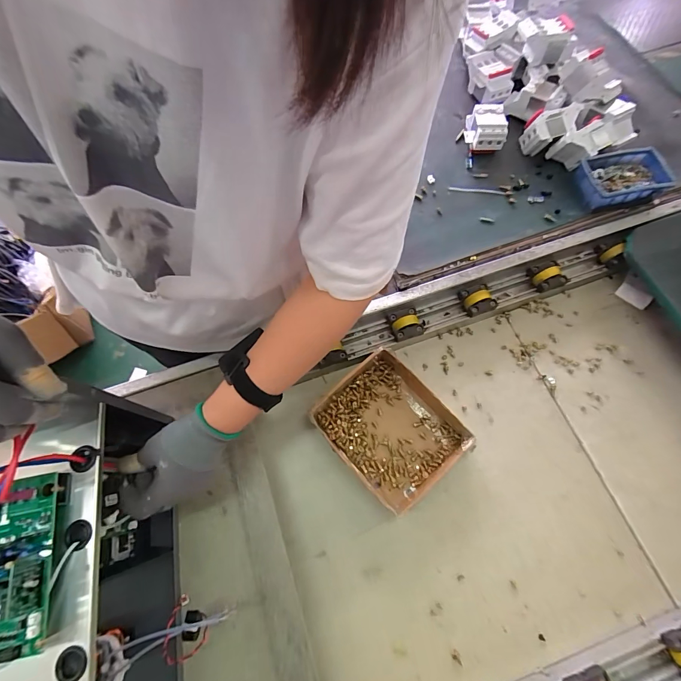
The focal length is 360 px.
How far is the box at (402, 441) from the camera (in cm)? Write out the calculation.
Opposite edges: (342, 379), (439, 479)
Physical span ~ 23.4 cm
Span in the image = sqrt((439 - 342)**2 + (479 - 379)**2) = 139 px
Distance = focal length * physical span / span in the image = 360 * 23.4 / 139 = 60.6 cm
